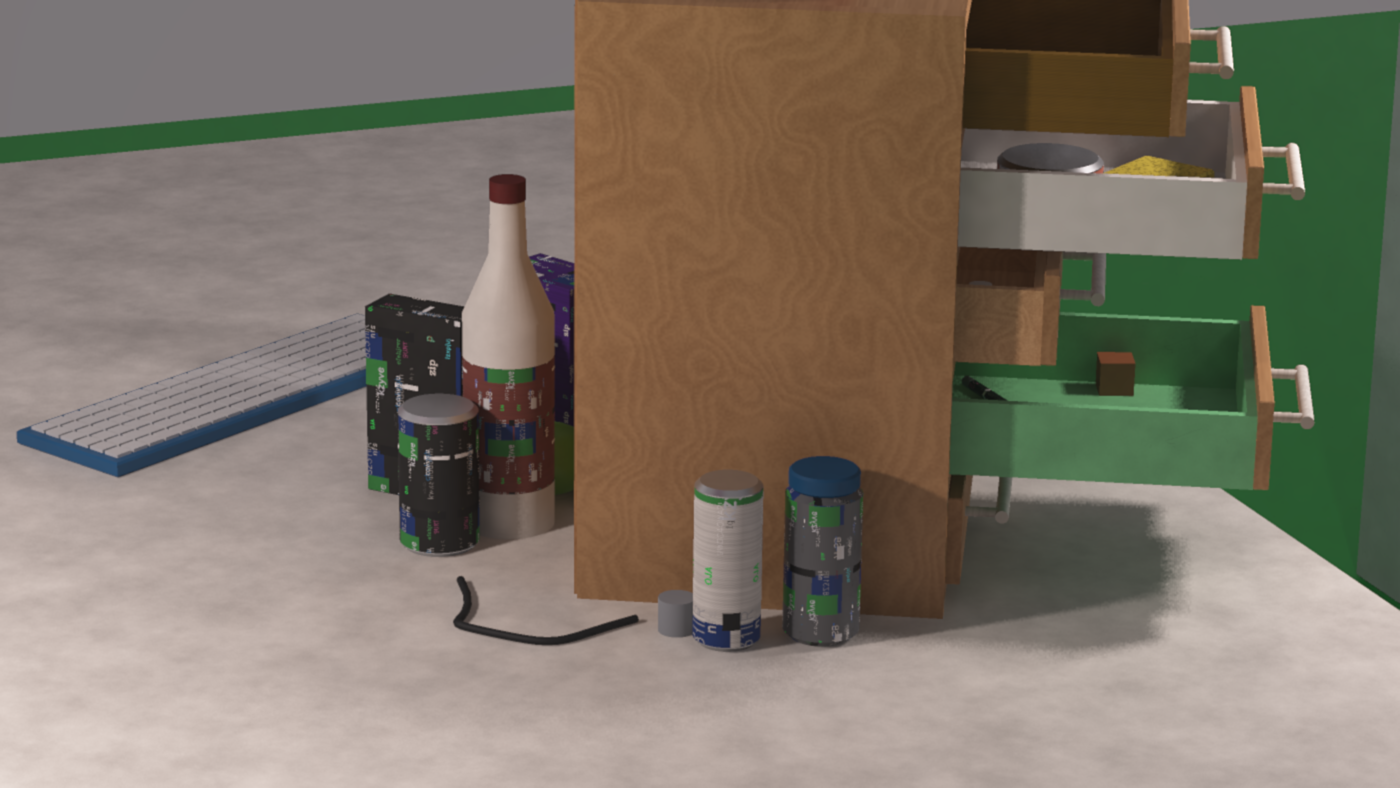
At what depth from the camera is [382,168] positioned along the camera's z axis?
4.087 m

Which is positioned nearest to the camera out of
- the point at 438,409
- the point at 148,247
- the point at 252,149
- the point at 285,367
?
the point at 438,409

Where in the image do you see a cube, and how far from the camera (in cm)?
(1115, 374), 306.0 cm

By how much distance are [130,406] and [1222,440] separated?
1018 millimetres

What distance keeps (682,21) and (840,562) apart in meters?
0.432

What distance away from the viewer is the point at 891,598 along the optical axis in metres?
2.909

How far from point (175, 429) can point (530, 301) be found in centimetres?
42.0

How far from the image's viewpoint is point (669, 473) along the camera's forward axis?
9.496ft

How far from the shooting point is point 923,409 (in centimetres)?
285.2

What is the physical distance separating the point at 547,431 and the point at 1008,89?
51.4 cm

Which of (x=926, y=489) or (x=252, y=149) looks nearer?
(x=926, y=489)

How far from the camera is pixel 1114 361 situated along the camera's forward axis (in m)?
3.062

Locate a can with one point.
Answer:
(438, 474)

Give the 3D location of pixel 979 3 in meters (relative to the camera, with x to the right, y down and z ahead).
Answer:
(0.229, -0.319, 3.002)

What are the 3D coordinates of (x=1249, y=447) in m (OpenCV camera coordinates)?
(0.429, 0.042, 2.863)

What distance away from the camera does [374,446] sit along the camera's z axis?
3143 mm

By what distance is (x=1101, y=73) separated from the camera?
9.109 ft

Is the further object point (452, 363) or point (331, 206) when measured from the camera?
point (331, 206)

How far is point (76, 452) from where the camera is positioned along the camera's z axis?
320.3 centimetres
